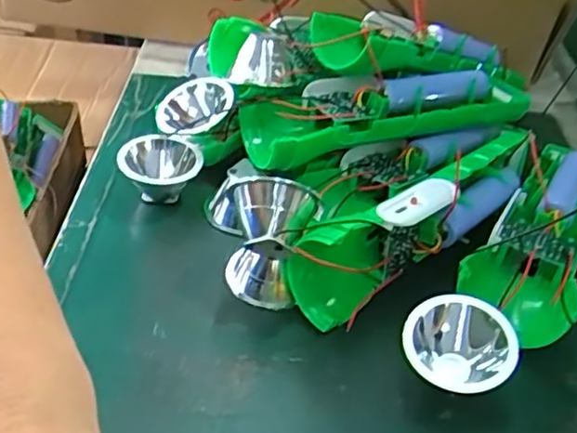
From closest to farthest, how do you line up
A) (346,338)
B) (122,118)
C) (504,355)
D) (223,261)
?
(504,355) → (346,338) → (223,261) → (122,118)

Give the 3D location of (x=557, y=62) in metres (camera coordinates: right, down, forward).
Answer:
(0.193, -0.111, 0.500)

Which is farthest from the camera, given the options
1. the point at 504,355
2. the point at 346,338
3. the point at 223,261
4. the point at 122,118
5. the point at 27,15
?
the point at 27,15

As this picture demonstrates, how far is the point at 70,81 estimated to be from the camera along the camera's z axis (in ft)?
2.87

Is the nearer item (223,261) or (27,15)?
(223,261)

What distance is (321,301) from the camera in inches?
12.22

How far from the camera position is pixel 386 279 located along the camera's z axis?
1.049 ft

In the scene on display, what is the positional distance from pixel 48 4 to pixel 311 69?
0.24m

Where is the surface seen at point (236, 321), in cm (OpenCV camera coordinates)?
(-2.4, 4.8, 30.9)

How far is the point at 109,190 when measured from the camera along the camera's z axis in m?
0.37

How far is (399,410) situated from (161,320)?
0.362 ft

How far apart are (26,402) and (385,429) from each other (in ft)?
0.55

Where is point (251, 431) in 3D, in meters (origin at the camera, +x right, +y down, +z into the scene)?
(-0.015, 0.084, 0.267)

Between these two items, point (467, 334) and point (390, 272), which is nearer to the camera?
point (467, 334)

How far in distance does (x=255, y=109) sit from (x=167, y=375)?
0.15 metres

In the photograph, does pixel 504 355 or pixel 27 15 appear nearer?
pixel 504 355

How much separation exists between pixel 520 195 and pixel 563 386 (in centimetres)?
10.4

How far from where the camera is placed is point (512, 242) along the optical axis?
322 mm

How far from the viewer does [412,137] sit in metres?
0.37

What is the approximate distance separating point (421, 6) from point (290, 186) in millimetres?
220

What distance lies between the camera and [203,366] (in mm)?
287

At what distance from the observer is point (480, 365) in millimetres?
279

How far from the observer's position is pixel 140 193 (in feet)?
1.20
